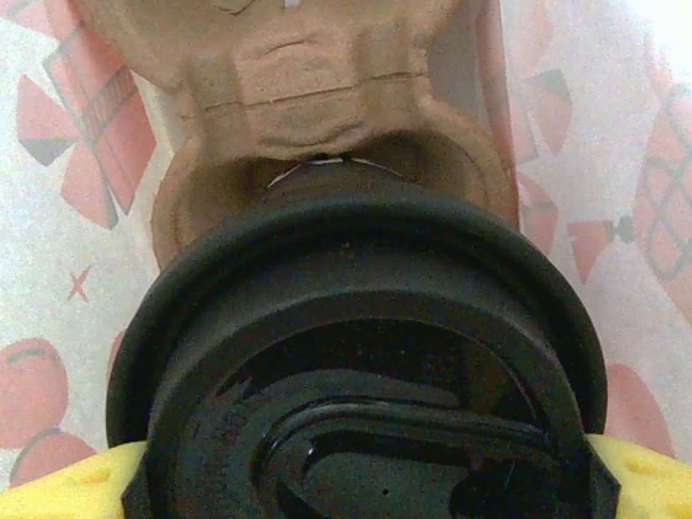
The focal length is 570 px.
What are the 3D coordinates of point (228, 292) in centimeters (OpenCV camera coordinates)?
(-1.7, 0.5, 8.5)

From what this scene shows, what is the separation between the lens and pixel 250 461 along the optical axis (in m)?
0.082

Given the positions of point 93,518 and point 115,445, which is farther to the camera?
point 115,445

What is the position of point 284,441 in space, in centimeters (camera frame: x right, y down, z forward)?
(-0.9, 2.6, 8.1)

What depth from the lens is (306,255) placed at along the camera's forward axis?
0.084 m

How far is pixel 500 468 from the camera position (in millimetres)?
85

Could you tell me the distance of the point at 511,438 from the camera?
0.082 m

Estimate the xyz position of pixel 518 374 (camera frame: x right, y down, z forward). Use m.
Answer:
(0.025, 0.016, 0.081)

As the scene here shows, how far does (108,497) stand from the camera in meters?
0.075

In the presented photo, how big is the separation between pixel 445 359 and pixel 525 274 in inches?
0.82

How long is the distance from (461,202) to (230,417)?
1.85 inches

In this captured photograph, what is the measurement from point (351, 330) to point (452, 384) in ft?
0.056

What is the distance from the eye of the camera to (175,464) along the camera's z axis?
8.2 centimetres

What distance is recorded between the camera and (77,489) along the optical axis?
78mm

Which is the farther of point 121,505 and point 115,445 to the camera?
point 115,445

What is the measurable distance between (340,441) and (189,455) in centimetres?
2.2

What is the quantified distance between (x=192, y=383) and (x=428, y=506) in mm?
40

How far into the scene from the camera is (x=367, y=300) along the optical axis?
0.075 m

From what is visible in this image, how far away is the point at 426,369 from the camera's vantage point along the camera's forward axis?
0.081 m

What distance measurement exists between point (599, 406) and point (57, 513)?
85 mm
